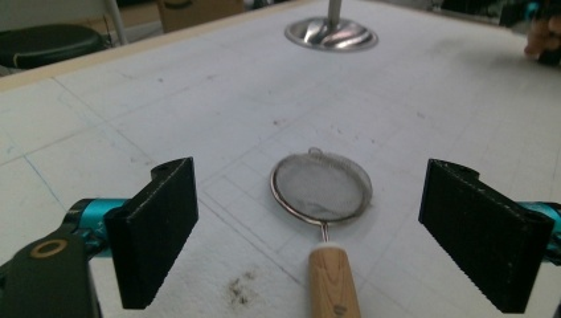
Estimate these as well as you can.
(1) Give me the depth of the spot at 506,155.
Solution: 24.6 cm
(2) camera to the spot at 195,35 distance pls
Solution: 44.5 cm
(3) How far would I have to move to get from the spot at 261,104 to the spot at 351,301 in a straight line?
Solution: 21.0 cm
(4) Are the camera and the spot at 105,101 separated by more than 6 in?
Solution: yes
